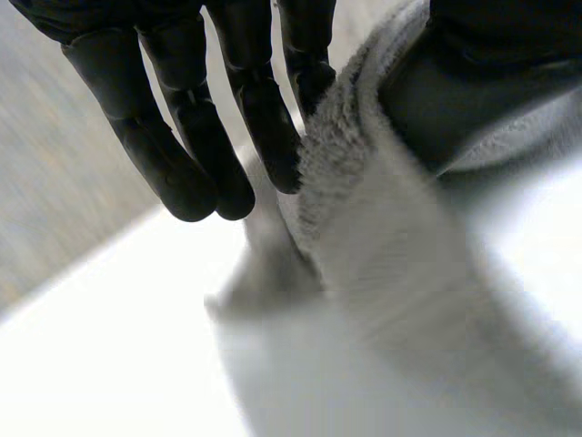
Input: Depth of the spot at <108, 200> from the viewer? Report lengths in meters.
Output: 0.546
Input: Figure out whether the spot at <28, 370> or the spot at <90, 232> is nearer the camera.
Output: spot at <28, 370>
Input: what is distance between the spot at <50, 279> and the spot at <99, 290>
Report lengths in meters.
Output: 0.164
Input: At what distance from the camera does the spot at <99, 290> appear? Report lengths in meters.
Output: 0.439
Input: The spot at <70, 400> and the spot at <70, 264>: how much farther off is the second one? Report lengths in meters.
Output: 0.250
